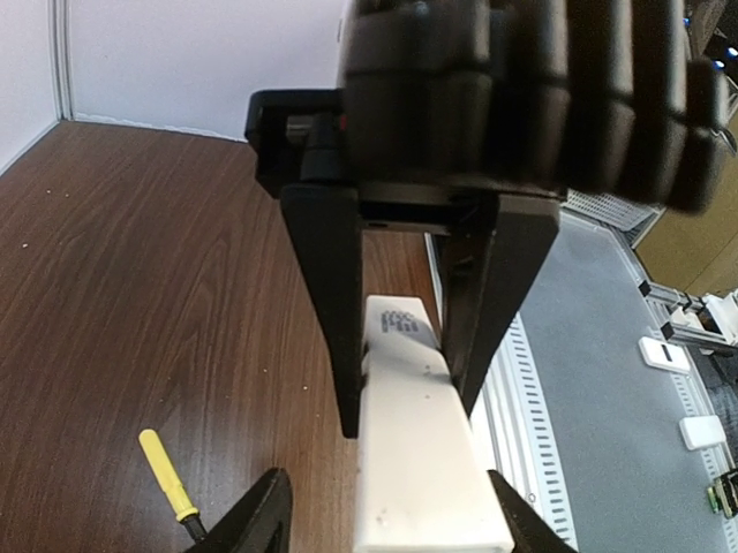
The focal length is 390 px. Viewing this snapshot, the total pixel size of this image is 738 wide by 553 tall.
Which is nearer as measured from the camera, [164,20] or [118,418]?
[118,418]

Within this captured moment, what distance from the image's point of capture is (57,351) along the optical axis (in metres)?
0.288

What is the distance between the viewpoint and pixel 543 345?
1.625 feet

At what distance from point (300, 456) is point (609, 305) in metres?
0.582

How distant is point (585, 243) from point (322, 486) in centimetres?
71.3

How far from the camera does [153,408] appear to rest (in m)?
0.295

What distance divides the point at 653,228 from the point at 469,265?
10.161ft

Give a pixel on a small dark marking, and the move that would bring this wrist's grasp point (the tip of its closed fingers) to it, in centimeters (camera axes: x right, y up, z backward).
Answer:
[400, 322], offset (0.8, 3.9, -6.8)

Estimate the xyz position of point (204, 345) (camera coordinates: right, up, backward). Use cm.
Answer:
(-17.2, -5.6, -35.4)

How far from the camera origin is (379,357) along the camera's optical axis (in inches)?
5.06

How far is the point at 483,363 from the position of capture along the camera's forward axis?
0.366 feet

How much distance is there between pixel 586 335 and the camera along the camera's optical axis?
539 mm

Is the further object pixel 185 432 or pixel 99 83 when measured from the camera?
pixel 99 83

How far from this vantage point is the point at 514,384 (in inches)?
17.12

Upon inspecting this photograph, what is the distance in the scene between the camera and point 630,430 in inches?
17.09

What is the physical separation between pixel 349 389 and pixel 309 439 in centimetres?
24.5

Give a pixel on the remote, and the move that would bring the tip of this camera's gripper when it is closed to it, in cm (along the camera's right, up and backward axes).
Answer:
[415,462], offset (0.7, 1.5, 1.5)

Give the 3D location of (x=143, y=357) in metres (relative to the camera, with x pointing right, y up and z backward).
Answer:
(-0.225, -0.066, -0.321)

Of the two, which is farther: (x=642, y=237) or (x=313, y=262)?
(x=642, y=237)
